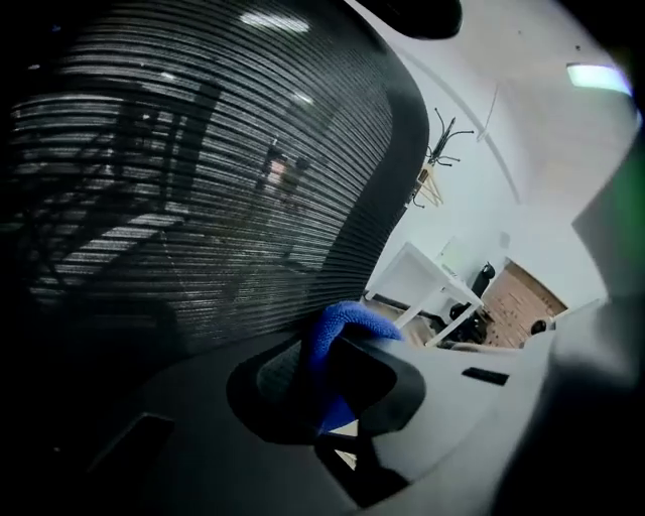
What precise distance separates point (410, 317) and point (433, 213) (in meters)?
0.96

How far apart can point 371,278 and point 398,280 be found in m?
0.33

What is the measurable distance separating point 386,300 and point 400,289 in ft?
0.70

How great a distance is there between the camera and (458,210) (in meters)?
1.18

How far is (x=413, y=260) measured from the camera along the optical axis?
4.616 feet

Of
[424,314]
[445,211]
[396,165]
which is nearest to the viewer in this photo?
[396,165]

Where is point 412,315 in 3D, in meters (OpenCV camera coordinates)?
(0.694, 0.457, 1.012)

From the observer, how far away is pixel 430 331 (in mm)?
1763

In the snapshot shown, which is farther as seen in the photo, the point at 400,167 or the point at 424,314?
the point at 424,314

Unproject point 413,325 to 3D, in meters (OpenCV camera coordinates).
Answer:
(1.201, 0.901, 1.703)

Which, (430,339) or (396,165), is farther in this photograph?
(430,339)

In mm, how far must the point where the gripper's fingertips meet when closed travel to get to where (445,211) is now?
1667

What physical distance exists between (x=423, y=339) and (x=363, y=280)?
6.974 feet

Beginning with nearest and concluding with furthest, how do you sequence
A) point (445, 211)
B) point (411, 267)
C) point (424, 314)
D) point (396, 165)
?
point (396, 165), point (445, 211), point (411, 267), point (424, 314)

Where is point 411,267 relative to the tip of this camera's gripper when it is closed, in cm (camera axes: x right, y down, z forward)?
(94.0, 7.0, 134.8)

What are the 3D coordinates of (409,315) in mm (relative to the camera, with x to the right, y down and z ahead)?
(672, 458, 1020)

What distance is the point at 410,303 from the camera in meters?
1.79

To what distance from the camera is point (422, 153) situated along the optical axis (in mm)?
139

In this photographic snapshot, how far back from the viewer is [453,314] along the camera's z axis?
1628 mm

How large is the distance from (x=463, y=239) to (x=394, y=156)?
1.93 meters

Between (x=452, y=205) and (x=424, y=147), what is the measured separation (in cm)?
156.2

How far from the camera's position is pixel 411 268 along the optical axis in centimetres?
146.7

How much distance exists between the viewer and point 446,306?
1934mm

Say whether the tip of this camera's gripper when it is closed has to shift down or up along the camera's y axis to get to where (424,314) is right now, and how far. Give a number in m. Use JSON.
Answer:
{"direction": "down", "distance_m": 0.839}

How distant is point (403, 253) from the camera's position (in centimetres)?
134.5
